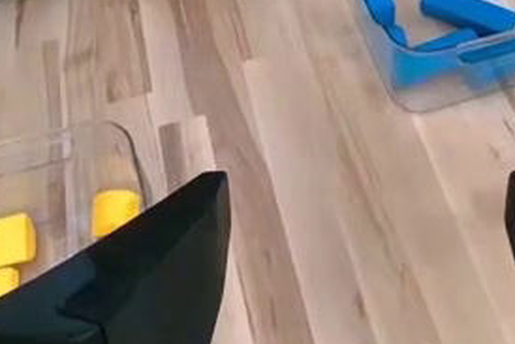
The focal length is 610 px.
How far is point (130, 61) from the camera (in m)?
0.603
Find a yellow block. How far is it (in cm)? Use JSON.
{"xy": [12, 230], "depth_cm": 48.3}
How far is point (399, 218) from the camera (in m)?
0.496
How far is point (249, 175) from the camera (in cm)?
52.6
